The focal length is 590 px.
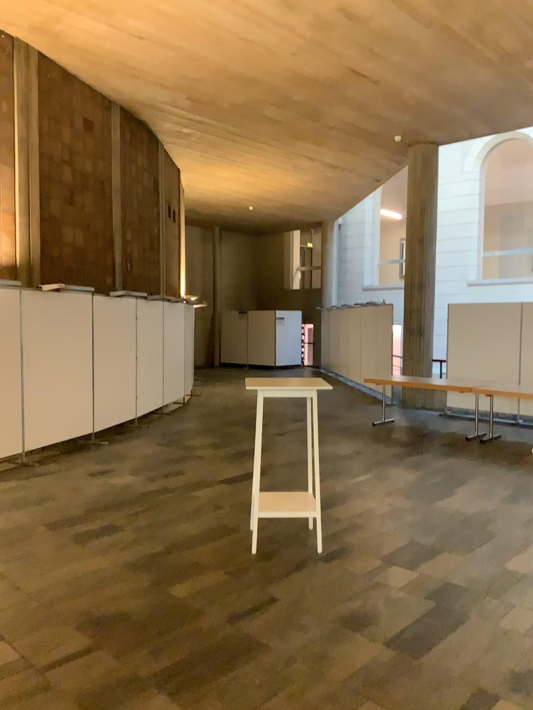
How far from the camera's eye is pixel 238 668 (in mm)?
2748

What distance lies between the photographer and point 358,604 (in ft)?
11.1

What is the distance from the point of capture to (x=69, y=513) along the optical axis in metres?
4.80

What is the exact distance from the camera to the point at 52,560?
3.94 m

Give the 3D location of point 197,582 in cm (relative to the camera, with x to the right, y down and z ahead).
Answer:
(-42, 145, 364)

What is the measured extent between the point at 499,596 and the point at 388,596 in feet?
2.16

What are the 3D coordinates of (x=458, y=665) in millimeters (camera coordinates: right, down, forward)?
(914, 1512, 2805)

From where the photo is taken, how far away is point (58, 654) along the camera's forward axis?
2.84m

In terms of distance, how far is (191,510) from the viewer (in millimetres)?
4891

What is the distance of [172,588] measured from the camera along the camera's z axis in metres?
3.57

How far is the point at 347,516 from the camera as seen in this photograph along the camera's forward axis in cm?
482

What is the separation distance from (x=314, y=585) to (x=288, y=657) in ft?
2.65

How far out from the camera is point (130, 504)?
4.99m

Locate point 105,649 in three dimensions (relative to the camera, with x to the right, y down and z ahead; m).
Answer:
(-0.78, 1.48, 2.90)
